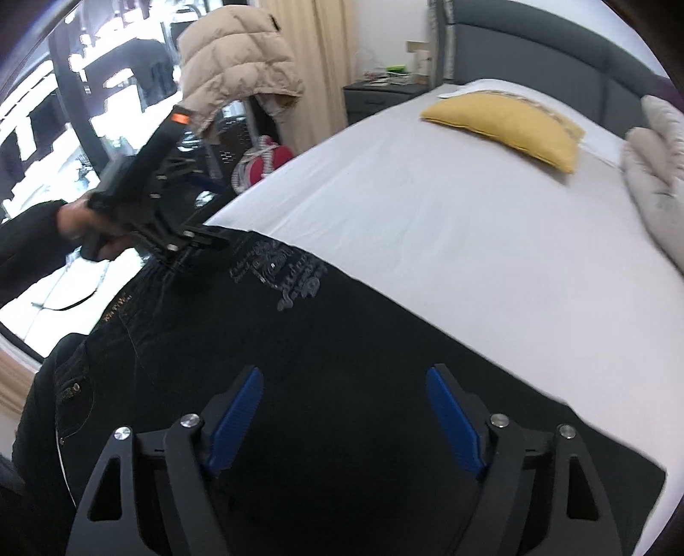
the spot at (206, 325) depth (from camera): 21.6 cm
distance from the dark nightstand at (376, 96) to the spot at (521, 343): 159.3 cm
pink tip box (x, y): not visible
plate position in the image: not in the image
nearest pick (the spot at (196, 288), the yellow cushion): the spot at (196, 288)
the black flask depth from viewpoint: not in the image
